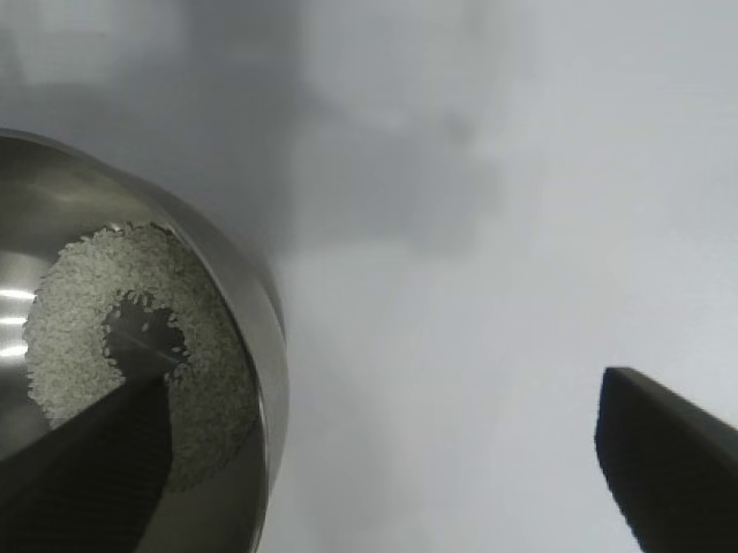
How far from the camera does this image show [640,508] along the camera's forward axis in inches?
4.17

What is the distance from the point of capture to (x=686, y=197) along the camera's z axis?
241 mm

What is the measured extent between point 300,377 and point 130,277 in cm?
9.5

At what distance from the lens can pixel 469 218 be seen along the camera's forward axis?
258 mm

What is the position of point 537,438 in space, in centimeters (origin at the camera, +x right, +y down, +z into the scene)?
(7.2, 7.6, 25.8)

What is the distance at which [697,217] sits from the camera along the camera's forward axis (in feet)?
0.789

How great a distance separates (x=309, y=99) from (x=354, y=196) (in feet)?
0.160

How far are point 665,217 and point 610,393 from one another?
6.04 inches

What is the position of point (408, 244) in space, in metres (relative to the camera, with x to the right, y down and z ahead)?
(0.016, -0.008, 0.264)

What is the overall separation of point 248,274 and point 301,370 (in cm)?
6.8

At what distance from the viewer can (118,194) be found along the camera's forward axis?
0.884 ft

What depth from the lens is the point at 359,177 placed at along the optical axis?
0.267 metres

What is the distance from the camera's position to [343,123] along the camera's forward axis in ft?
0.876

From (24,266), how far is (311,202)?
14.3 cm

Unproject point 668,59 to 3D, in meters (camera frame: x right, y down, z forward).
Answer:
(0.118, -0.082, 0.239)

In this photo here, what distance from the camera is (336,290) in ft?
0.893

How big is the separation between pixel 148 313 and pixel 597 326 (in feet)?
0.678

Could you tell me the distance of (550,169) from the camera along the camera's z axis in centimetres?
25.0
